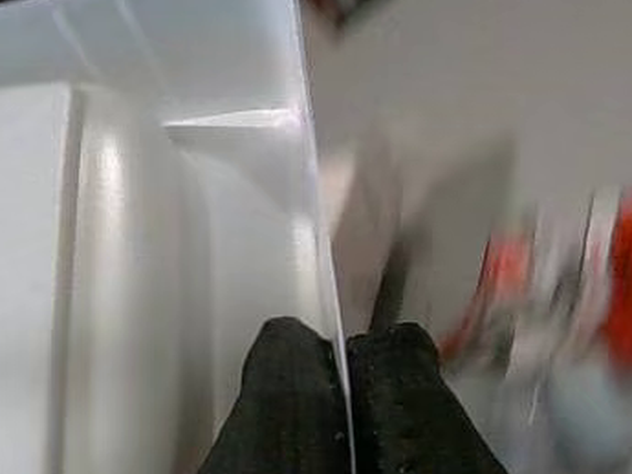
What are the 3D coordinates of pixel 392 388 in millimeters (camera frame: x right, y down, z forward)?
(8, 16, 75)

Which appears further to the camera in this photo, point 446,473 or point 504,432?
point 504,432

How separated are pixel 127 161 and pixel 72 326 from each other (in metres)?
0.032

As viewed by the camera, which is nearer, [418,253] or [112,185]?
[112,185]

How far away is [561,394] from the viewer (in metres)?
0.214

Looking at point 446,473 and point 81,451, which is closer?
point 446,473

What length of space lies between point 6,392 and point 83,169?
0.037 m

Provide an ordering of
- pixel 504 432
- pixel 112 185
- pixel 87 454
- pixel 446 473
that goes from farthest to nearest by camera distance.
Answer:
pixel 504 432, pixel 112 185, pixel 87 454, pixel 446 473

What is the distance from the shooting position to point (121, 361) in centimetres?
9.3

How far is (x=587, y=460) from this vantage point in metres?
0.201

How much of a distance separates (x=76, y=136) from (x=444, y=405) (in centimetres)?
7.1

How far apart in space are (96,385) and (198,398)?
2.0 cm

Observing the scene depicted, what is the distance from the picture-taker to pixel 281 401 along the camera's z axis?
74 millimetres

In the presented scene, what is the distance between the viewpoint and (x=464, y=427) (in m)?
0.071

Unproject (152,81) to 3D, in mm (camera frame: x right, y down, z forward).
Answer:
(-35, -33, 157)

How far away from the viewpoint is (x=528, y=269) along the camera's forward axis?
0.898 ft

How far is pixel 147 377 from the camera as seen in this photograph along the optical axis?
0.303 feet

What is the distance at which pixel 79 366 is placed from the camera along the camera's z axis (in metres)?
0.092

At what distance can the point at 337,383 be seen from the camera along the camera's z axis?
8.1 centimetres

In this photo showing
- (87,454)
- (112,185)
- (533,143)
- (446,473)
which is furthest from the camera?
(533,143)

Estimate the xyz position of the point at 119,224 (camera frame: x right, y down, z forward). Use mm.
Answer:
(-29, -2, 107)

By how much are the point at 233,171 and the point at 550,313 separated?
0.138 m

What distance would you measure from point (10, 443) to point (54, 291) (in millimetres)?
21
